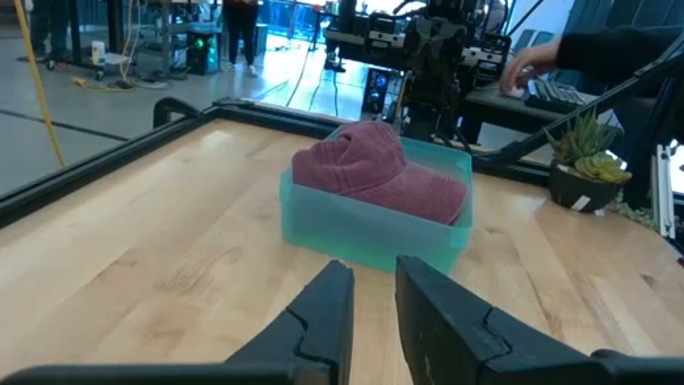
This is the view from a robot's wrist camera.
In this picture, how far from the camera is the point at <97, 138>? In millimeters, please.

The point at <97, 138> sits about 2754 millimeters away.

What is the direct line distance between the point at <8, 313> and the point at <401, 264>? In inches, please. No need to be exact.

It's about 12 inches.

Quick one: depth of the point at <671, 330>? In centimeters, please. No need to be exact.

Somewhere near 41 centimeters.

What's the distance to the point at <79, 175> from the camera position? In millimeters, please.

Approximately 455 millimeters.

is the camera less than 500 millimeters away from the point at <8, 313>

Yep.

